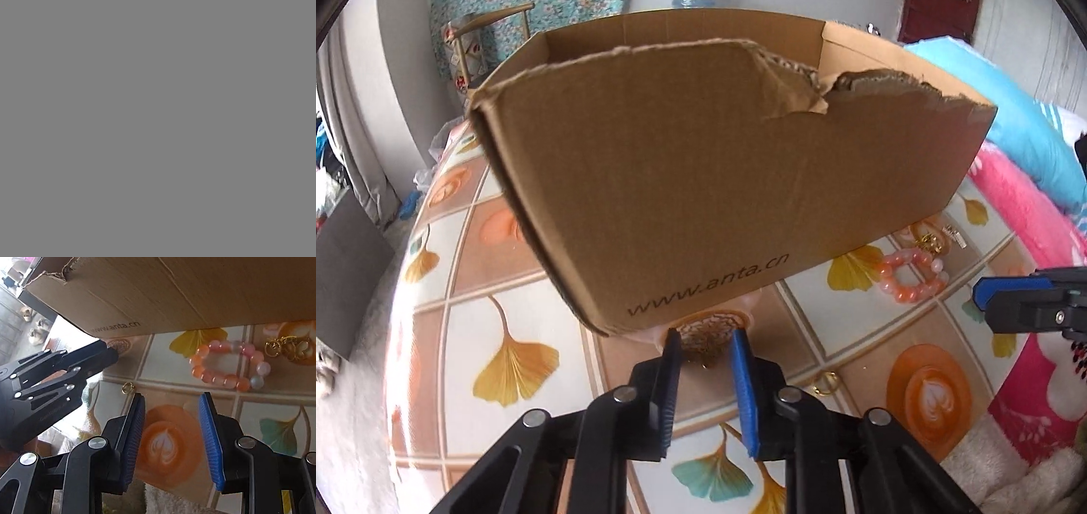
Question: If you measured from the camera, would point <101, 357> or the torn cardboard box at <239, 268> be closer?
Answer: torn cardboard box at <239, 268>

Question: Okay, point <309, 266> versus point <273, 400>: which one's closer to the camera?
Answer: point <309, 266>

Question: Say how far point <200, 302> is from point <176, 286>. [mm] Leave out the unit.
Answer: 23

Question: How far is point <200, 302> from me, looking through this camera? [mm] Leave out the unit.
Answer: 153

